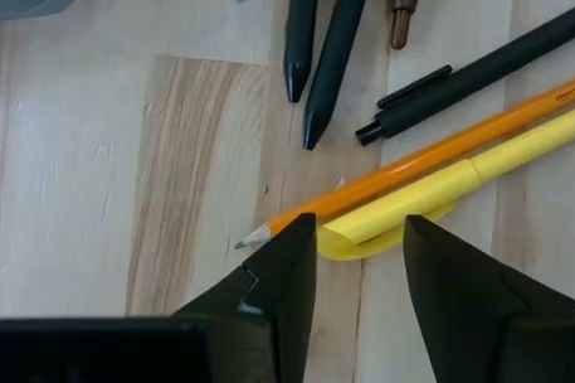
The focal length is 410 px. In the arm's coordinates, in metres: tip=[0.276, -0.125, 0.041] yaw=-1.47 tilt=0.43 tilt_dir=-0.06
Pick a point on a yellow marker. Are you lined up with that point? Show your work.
Yellow marker: pixel (497, 163)
Where the gripper would land: (349, 223)
Gap right in the picture ≈ 0.052 m
Gap up in the picture ≈ 0.020 m
Picture right, in the arm's axes = (cos(yaw), sin(yaw)) = (cos(-1.47), sin(-1.47)) = (0.101, -0.995)
Picture up, in the arm's axes = (-sin(yaw), cos(yaw)) = (0.995, 0.101)
Move = gap right · picture right + gap up · picture up = 0.052 · (0.101, -0.995) + 0.020 · (0.995, 0.101) = (0.025, -0.050) m
Target = tip + move = (0.276, -0.125) + (0.025, -0.050) = (0.301, -0.175) m
Length of the move = √(0.025² + (-0.050)²) = 0.056 m
Lined up (within 0.02 m)? 0.056 ≥ 0.02, so no
